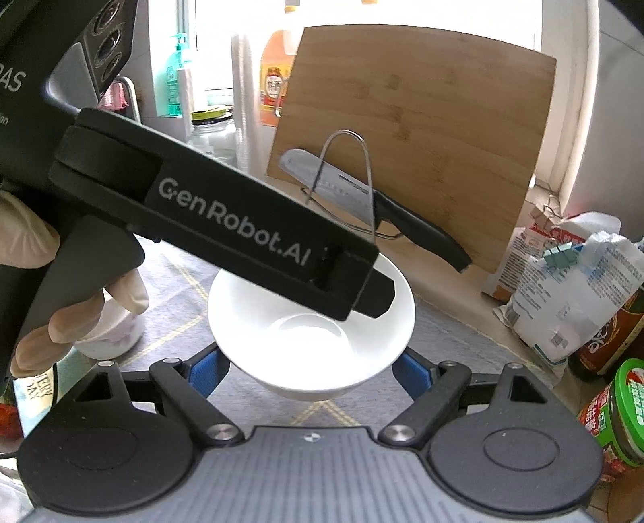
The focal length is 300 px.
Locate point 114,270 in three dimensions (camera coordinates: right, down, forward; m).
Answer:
(-0.077, -0.002, 0.098)

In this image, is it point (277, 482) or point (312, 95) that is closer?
point (277, 482)

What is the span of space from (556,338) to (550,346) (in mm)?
12

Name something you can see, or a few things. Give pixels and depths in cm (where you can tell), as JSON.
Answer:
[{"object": "small patterned bowl", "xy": [112, 334], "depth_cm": 21.7}, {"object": "white bowl", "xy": [257, 345]}, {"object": "grey checked mat", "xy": [450, 345], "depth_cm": 26.5}]

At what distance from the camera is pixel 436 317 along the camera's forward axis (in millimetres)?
295

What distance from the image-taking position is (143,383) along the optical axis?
8.2 cm

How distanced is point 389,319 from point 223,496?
118 mm

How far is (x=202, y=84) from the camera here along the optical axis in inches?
20.90

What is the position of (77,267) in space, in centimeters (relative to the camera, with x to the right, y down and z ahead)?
(-8.6, -0.3, 8.4)

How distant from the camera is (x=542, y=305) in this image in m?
0.231

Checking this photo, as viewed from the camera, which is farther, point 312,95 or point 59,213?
point 312,95

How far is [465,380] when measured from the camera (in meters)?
0.082

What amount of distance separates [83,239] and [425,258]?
0.368m

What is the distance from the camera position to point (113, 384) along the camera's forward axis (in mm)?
68

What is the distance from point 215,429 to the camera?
0.059 m

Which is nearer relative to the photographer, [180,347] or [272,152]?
[180,347]

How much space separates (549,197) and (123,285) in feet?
1.553

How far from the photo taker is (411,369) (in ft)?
0.364
